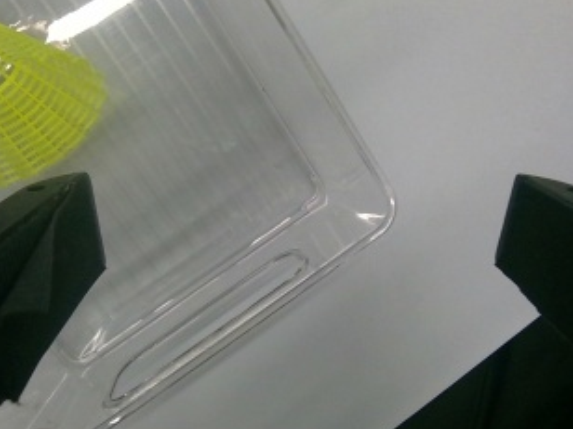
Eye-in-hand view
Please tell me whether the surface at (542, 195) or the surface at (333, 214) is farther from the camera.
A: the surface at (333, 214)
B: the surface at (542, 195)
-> A
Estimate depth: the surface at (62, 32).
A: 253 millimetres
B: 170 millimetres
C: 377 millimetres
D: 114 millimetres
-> B
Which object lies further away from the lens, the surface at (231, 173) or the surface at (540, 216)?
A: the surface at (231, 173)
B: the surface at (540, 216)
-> A
